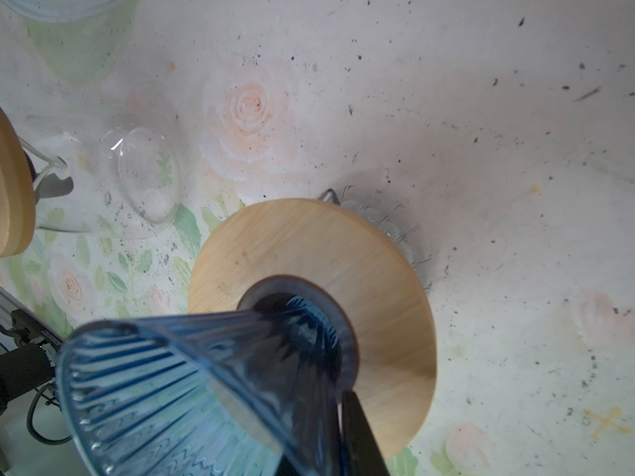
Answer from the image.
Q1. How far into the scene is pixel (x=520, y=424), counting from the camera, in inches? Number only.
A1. 7.2

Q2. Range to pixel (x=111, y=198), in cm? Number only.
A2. 32.5

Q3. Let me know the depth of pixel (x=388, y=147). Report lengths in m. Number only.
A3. 0.191

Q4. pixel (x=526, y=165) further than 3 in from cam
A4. Yes.

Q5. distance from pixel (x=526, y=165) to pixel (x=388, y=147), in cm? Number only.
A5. 8.4

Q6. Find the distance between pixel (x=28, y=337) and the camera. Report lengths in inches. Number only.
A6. 17.9

